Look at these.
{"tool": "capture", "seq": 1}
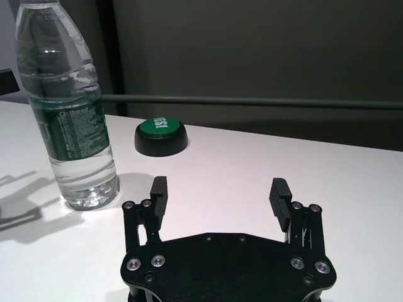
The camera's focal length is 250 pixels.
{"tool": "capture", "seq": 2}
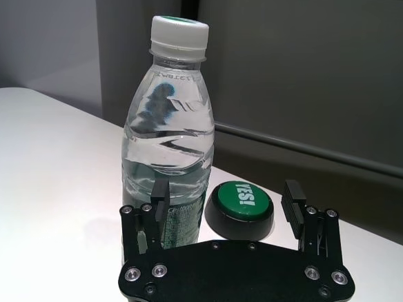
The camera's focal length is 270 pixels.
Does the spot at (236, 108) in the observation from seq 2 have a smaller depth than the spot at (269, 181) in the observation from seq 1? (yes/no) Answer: No.
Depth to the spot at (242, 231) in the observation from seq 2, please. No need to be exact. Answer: Around 31 centimeters.
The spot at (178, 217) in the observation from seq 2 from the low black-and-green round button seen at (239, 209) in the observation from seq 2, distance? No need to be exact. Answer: Around 14 centimeters.
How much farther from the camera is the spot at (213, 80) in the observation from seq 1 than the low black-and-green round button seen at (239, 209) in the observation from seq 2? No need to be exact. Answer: 59 centimeters.
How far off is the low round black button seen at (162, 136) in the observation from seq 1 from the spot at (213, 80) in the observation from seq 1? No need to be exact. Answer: Around 59 centimeters.
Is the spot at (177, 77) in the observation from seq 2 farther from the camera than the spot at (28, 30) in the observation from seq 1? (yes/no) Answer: No.
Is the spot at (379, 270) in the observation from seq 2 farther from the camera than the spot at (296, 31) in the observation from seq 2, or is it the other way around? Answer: The spot at (296, 31) in the observation from seq 2.
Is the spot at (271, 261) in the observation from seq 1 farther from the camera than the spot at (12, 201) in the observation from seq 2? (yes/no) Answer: No.
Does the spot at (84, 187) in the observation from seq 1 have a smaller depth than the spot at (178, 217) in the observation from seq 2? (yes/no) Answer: No.
